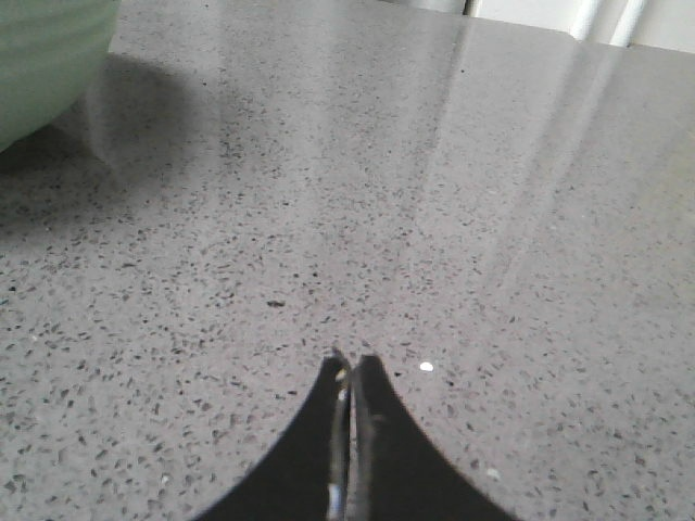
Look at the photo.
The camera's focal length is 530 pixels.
Input: Please tell me the depth of the green bowl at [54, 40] as seen from the camera.
a: 4.5 centimeters
b: 11.5 centimeters
c: 7.2 centimeters
d: 18.3 centimeters
Output: d
Input: Would the gripper have to move left or right to meet the green bowl?
a: right
b: left
Output: b
Input: Up or down in my own frame, to aim at the green bowl?
a: up
b: down
Output: a
